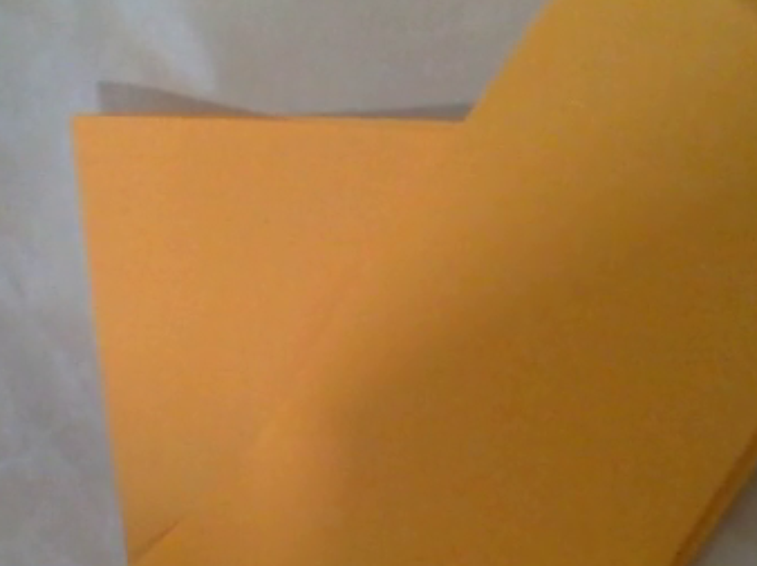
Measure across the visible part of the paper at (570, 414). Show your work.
Physical span ≈ 3.4 cm
Endpoints: (360, 267), (716, 516)
Span in the image = √((716 − 360)² + (516 − 267)²) = 434 px
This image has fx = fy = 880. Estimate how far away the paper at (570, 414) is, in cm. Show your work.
Depth = focal length × physical span ÷ span in the image = 880 × 3.4 ÷ 434 = 6.9 cm
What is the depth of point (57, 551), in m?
0.134
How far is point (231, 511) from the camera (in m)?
0.098
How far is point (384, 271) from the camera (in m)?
0.074
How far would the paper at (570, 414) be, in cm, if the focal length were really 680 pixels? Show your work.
Depth = focal length × physical span ÷ span in the image = 680 × 3.4 ÷ 434 = 5.3 cm
